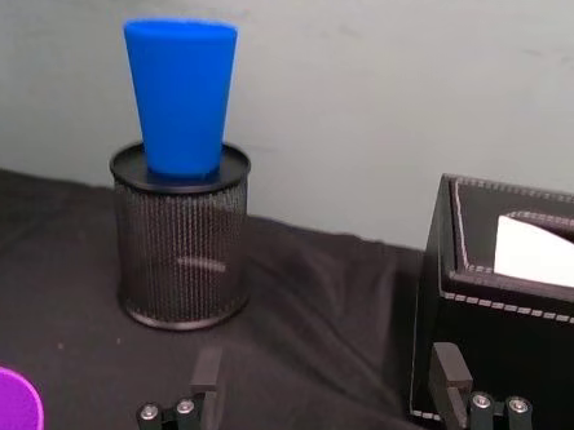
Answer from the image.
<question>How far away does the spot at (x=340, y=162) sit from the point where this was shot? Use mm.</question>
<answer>732</answer>
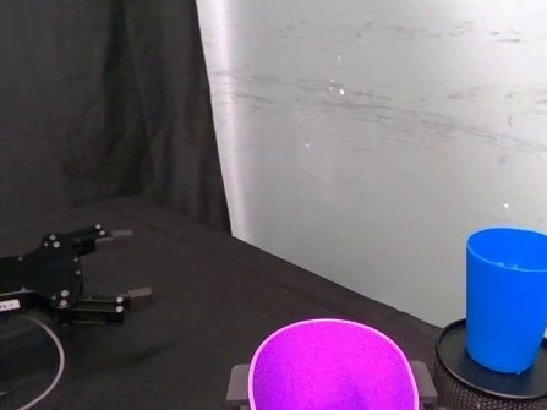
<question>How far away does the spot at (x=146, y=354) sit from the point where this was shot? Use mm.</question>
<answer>484</answer>
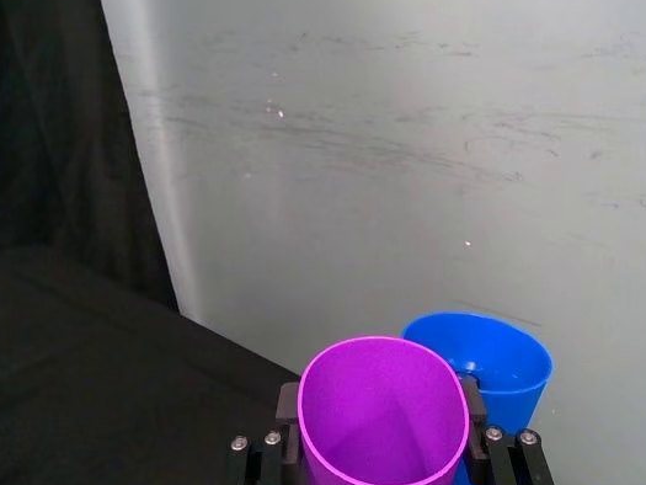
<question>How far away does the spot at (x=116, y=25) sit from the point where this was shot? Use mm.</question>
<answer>845</answer>
